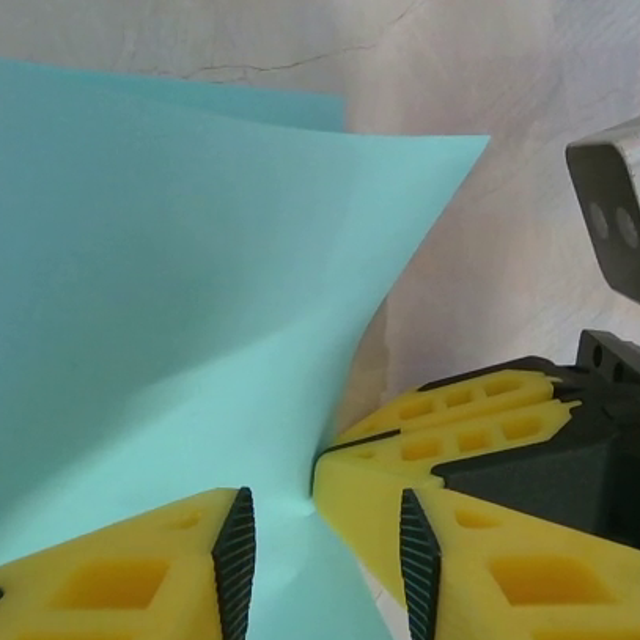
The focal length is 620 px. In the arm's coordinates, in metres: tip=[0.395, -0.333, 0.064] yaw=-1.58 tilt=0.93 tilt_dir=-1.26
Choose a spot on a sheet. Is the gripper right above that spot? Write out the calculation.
Sheet: at (142, 315)
Where the gripper would land: (158, 445)
Error right in the image ≈ -0.002 m
Error up in the image ≈ 0.026 m
Image right, in the arm's axes = (cos(yaw), sin(yaw)) = (cos(-1.58), sin(-1.58)) = (-0.009, -1.000)
Image up, in the arm's axes = (-sin(yaw), cos(yaw)) = (1.000, -0.009)
Move = error right * image right + error up * image up = -0.002 * (-0.009, -1.000) + 0.026 * (1.000, -0.009) = (0.026, 0.002) m
Target = tip + move = (0.395, -0.333) + (0.026, 0.002) = (0.421, -0.331) m
Length of the move = sqrt(0.026^2 + 0.002^2) = 0.026 m
Lined up (within 0.02 m)? 0.026 >= 0.02, so no
